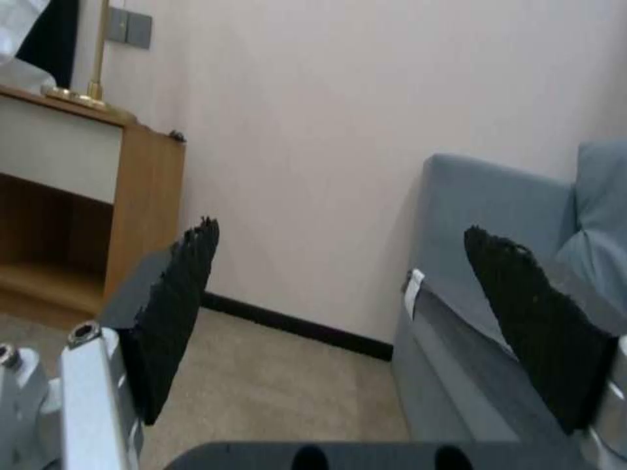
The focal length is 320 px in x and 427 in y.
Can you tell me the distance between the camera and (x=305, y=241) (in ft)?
3.90

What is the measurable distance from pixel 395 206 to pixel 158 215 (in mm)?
807

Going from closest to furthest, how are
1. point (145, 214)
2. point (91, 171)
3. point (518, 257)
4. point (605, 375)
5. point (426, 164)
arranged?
1. point (605, 375)
2. point (518, 257)
3. point (91, 171)
4. point (145, 214)
5. point (426, 164)

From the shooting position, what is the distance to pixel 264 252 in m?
1.20

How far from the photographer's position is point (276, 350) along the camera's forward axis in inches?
41.64

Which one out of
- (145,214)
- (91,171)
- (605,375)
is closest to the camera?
(605,375)

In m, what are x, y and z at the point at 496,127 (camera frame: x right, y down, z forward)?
(0.650, -0.290, 1.133)

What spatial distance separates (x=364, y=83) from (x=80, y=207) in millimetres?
1083

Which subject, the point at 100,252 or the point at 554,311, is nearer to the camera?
the point at 554,311

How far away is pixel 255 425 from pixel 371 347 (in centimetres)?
58.7

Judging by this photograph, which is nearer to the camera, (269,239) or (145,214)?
(145,214)

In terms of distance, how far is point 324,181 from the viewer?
46.33 inches

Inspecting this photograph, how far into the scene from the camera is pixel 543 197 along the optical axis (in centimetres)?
96.9

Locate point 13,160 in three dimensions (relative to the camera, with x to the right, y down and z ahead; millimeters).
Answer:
(-773, -145, 814)

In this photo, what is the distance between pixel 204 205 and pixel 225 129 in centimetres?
22.8

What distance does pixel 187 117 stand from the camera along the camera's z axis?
47.21 inches

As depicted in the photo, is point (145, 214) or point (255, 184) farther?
point (255, 184)

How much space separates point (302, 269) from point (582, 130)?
1.05 metres

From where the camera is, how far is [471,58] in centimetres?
112.9

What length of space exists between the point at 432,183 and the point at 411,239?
0.20m

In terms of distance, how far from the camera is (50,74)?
3.772 feet

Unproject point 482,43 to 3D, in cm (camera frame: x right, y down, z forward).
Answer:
(59.5, -51.2, 112.4)

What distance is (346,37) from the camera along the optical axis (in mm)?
1155
